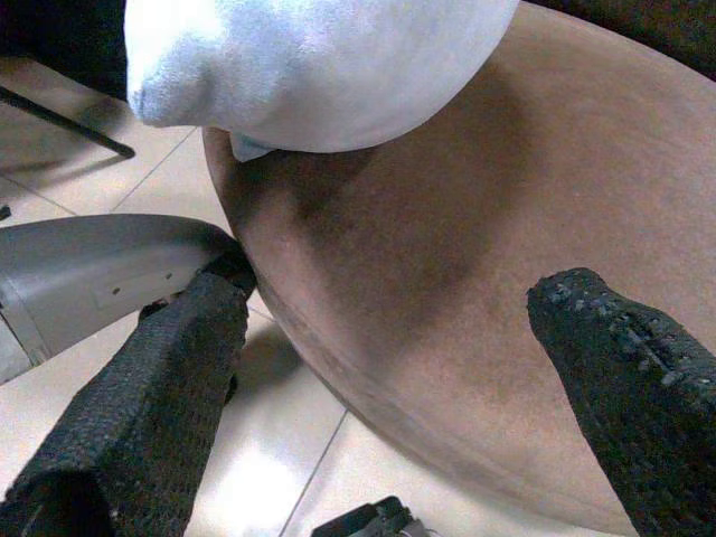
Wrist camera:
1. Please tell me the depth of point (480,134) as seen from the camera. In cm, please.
Approximately 39.7 centimetres
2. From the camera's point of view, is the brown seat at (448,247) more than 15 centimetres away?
Yep
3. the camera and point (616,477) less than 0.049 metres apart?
Nope
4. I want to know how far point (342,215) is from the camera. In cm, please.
Approximately 36.7 centimetres
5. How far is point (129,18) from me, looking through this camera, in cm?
Approximately 13.7 centimetres
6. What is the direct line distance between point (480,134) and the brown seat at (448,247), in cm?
Approximately 11.7 centimetres
